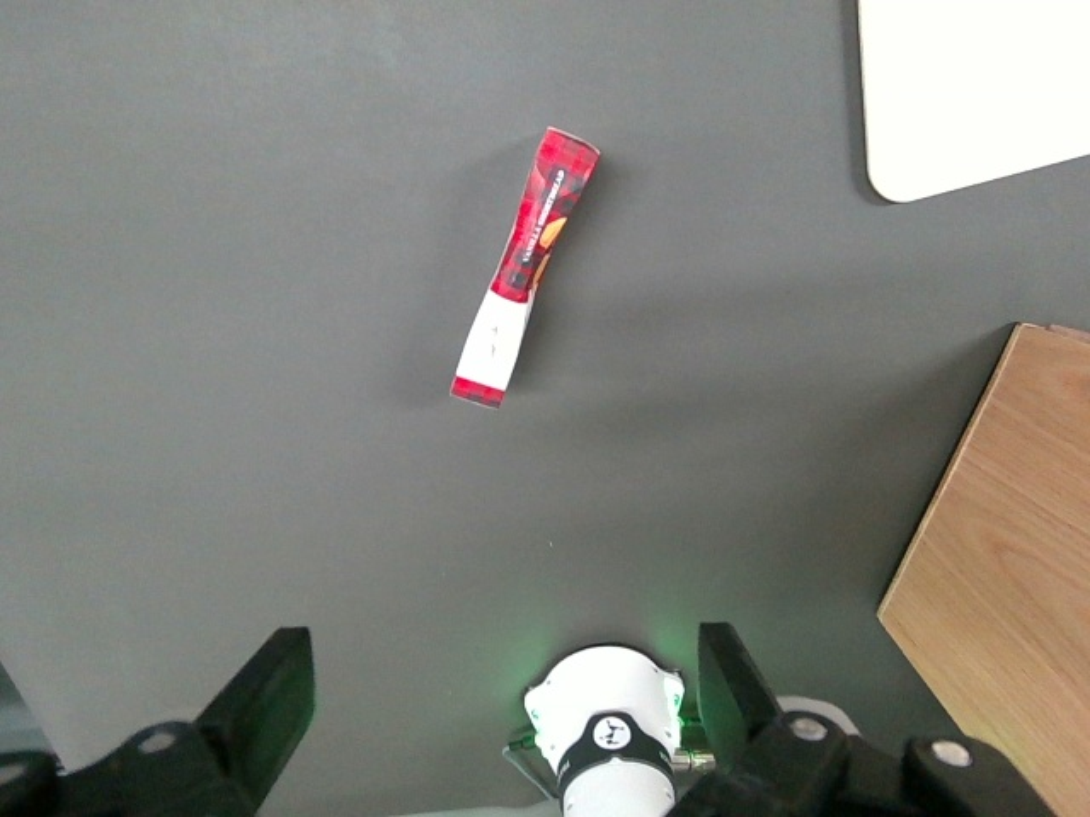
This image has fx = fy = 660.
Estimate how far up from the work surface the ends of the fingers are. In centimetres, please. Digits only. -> 45.7
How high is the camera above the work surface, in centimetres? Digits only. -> 58.6
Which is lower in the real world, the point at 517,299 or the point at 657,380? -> point at 657,380
